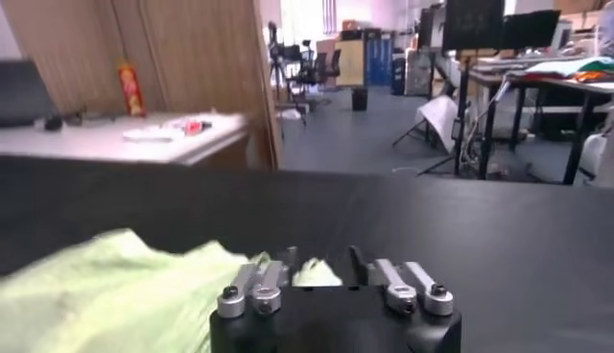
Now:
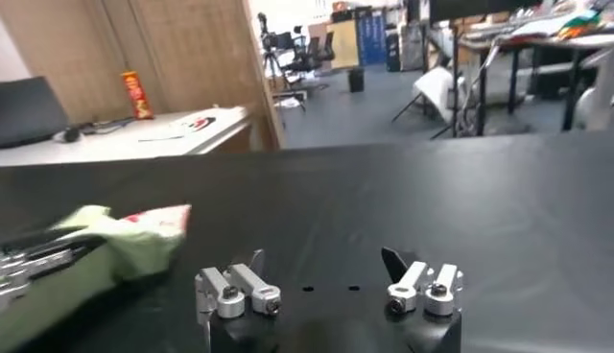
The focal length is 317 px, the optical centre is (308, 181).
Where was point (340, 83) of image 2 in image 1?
[343, 101]
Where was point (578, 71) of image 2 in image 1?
[587, 116]
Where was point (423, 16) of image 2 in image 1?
[434, 44]
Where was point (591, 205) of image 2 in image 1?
out of view
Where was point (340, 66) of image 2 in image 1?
[344, 84]
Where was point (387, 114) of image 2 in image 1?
[387, 137]
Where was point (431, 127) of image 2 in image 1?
[432, 155]
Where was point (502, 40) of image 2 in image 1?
[514, 76]
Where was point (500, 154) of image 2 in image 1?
[539, 208]
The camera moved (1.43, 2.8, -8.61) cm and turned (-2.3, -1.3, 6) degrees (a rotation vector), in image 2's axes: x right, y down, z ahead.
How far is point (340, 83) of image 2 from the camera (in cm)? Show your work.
In image 1: (343, 101)
Lens distortion: small
Without the rotation = (343, 101) rotated by (2.3, 1.3, -6) degrees = (341, 83)
Parallax in x = 341 - 340 = 1 px, too small to triangulate
Estimated depth ≈ 594.5 cm
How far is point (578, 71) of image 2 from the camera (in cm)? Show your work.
In image 1: (587, 116)
Lens distortion: small
Without the rotation = (587, 116) rotated by (2.3, 1.3, -6) degrees = (594, 71)
Parallax in x = 594 - 578 = 16 px
Pixels from centre = 594 - 308 = 286 px
Depth = (focal length · move right - pixels from centre · move ahead) / parallax = (317 · 1.43 - 286 · (-8.61)) / 16 = (453.31 - (-2462.46)) / 16 = 2915.77 / 16 = 182.2 cm
